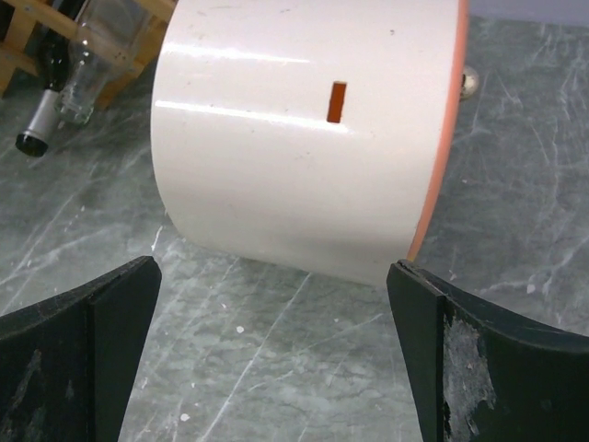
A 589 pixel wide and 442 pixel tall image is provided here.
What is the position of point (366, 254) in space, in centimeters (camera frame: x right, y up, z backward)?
(4.5, -2.1, -25.3)

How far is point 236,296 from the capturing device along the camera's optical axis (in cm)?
41.8

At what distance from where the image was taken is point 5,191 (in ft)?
1.57

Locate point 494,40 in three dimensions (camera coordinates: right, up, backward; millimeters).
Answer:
(273, 245, -543)

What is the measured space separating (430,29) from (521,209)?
30.6 centimetres

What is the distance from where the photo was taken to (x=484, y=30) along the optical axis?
0.55 meters

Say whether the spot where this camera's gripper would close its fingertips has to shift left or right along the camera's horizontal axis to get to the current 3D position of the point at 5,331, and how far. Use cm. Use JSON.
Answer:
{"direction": "left", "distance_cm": 5.0}

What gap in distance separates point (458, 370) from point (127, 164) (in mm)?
476

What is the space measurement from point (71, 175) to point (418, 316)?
1.599 feet

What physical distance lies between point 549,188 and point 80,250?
1.758ft

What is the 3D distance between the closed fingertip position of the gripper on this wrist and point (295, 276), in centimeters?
27.8

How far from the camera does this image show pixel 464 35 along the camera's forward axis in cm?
21.6

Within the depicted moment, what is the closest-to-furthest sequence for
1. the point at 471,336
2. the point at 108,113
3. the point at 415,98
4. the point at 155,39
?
the point at 471,336 → the point at 415,98 → the point at 155,39 → the point at 108,113

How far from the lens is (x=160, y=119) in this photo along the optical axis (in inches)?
9.16

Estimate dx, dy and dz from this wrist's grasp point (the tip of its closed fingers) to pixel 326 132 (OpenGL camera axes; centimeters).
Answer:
(2.5, 6.6, -6.7)

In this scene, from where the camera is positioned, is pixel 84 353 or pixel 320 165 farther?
pixel 320 165

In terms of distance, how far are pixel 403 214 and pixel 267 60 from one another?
4.50 inches

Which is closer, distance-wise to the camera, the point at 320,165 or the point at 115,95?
the point at 320,165

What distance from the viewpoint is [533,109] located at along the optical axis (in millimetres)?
497

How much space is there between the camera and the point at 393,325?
40.1 centimetres

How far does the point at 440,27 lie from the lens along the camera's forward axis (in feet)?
0.70

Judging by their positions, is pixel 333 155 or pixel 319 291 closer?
pixel 333 155

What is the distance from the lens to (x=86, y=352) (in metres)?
0.10

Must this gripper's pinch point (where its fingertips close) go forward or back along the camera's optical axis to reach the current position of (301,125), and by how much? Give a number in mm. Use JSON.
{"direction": "forward", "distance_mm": 68}

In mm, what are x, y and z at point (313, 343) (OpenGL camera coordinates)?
(19, -121, -397)

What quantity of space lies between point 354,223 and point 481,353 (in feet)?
0.51

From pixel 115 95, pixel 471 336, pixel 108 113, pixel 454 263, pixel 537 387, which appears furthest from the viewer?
pixel 108 113
